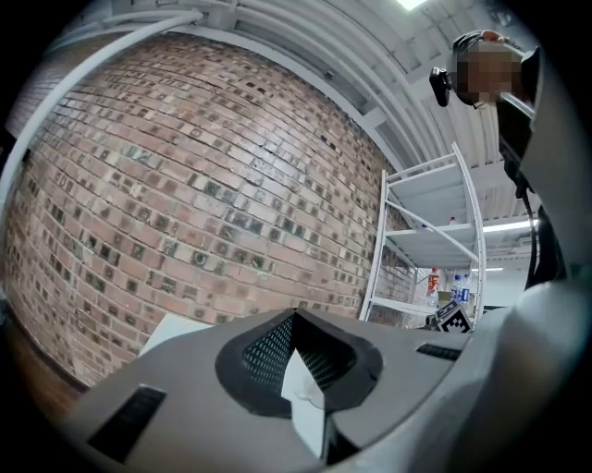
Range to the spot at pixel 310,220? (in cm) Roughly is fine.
65 centimetres
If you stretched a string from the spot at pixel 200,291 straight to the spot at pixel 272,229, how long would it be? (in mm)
350 millimetres
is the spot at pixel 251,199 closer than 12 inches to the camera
No
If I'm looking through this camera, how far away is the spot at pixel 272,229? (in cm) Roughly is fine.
55 centimetres
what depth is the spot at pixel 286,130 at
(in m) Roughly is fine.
0.63 metres
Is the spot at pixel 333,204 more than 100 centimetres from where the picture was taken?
No
